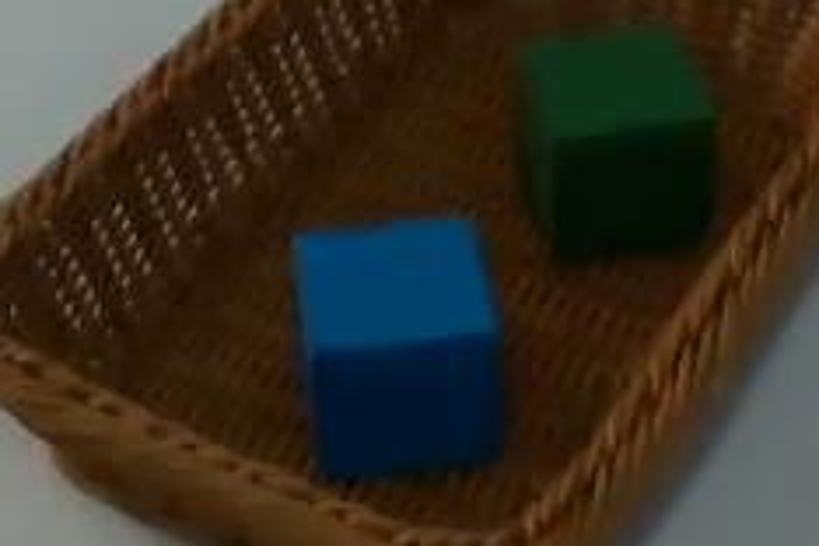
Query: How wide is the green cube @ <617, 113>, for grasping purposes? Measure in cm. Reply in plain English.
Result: The physical width of the green cube @ <617, 113> comes out to 5.9 centimetres.
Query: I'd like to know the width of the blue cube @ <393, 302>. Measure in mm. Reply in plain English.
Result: The real-world width of the blue cube @ <393, 302> is close to 52 millimetres.
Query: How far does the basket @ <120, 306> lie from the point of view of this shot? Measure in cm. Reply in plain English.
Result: In this image, the depth of the basket @ <120, 306> is roughly 63.1 centimetres.
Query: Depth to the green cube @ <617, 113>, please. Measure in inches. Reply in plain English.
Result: From the lens, the green cube @ <617, 113> is about 24.6 inches away.
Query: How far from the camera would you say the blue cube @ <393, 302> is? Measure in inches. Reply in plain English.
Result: The range from the camera to the blue cube @ <393, 302> is 22.3 inches.
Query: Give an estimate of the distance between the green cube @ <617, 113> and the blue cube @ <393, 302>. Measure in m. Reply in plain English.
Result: The distance from the green cube @ <617, 113> to the blue cube @ <393, 302> is 0.104 metres.
